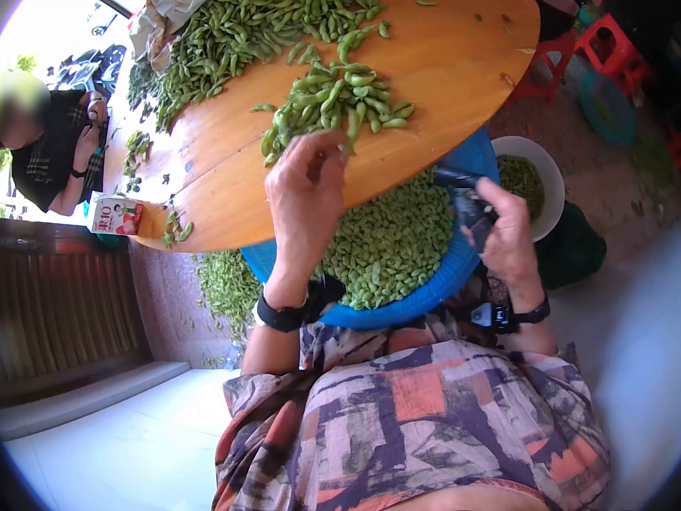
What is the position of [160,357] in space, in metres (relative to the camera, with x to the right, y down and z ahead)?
(-1.152, 0.671, 1.288)

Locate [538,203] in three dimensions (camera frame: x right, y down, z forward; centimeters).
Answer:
(62.4, -15.4, 63.6)

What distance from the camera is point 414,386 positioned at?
0.245 metres

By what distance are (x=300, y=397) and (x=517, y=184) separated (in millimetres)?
801

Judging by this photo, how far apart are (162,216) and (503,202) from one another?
1.553 ft

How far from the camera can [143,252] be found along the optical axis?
1.328 meters

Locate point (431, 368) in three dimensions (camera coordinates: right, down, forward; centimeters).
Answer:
(9.9, 12.4, 25.5)

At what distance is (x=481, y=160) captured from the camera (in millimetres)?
312

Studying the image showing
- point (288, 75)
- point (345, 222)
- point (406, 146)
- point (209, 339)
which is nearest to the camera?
point (406, 146)

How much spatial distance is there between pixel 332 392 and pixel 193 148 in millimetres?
394

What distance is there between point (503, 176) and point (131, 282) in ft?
6.565

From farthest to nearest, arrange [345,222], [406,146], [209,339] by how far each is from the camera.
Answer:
[209,339]
[345,222]
[406,146]

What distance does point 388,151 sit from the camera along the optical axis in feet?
0.887

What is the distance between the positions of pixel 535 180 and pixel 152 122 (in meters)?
1.035

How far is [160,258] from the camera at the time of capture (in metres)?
1.273

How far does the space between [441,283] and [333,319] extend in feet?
0.555

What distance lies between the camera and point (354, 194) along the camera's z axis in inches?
11.06

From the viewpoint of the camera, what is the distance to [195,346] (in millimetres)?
1210

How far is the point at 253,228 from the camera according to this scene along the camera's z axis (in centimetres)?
32.6

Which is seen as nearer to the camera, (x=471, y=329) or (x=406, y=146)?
(x=406, y=146)

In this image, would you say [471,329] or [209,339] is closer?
[471,329]

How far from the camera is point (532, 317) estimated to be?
23.3cm

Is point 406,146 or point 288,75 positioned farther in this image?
point 288,75
